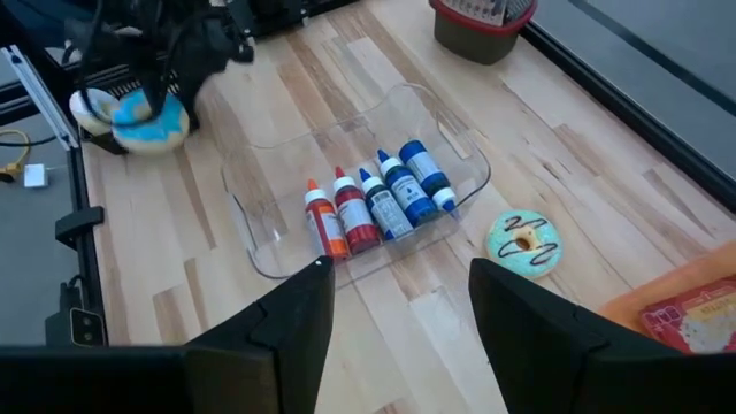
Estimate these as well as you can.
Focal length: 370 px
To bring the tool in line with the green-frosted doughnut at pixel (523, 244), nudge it right.
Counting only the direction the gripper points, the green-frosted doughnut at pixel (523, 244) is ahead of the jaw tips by 29.1 centimetres.
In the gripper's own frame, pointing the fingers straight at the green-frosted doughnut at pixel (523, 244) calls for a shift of 16.7 centimetres to the right and 13.3 centimetres down.
